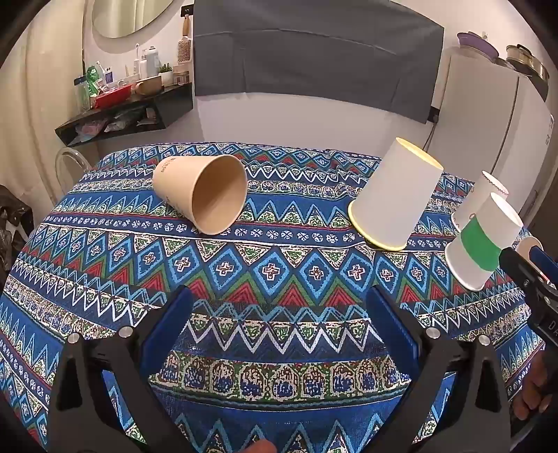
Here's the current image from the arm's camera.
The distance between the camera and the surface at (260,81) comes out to thirty inches.
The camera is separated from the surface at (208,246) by seven inches.
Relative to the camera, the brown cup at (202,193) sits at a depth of nine inches.
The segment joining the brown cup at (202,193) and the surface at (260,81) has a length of thirty-one inches.
